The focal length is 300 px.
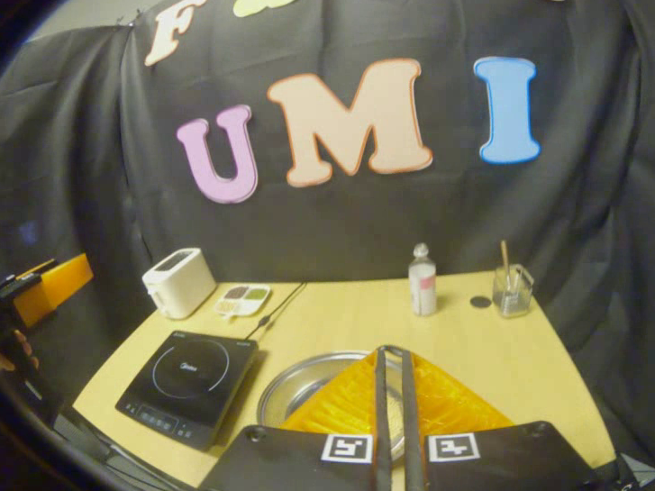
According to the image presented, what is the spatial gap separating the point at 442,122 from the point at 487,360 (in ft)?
2.041

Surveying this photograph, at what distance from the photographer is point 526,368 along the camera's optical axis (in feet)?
1.234

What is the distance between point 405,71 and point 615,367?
1187 mm

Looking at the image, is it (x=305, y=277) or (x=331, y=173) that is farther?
(x=305, y=277)

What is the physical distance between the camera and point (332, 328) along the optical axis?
2.168 feet

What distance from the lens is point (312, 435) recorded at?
0.225ft

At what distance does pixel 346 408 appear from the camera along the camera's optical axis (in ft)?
0.300

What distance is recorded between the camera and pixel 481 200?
68.1 cm

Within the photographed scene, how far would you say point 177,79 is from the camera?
2.206ft

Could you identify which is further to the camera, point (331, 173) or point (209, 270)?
point (209, 270)

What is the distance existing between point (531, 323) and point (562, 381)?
0.182 m

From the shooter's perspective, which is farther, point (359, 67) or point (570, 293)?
point (570, 293)

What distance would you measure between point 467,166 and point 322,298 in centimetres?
56.4

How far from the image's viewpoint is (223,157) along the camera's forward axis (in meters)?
0.774

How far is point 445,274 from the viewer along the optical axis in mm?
782

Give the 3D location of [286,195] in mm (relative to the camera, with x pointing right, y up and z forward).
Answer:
(-120, 156, 802)

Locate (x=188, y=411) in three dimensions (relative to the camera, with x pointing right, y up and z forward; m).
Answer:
(-0.284, -0.347, 0.414)

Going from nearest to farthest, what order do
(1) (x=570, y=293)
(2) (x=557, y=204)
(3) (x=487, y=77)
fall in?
(3) (x=487, y=77), (2) (x=557, y=204), (1) (x=570, y=293)

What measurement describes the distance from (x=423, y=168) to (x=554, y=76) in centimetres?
49.8

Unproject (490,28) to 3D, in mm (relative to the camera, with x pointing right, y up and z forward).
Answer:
(372, 638, 445)

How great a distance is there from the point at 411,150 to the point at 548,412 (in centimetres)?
70.5

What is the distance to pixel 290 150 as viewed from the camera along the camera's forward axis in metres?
0.740

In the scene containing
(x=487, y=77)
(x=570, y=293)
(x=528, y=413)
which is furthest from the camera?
(x=570, y=293)
